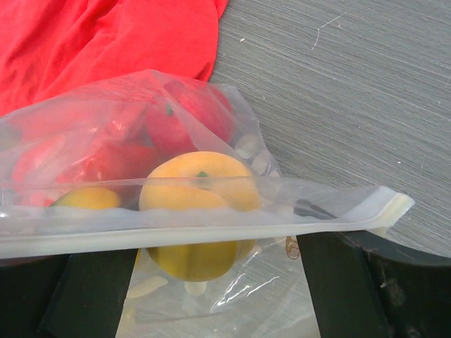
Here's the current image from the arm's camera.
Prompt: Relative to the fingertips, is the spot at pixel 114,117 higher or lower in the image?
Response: higher

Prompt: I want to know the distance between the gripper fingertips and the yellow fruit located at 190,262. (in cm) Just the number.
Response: 3.2

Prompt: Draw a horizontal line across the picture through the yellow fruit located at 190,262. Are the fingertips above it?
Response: yes

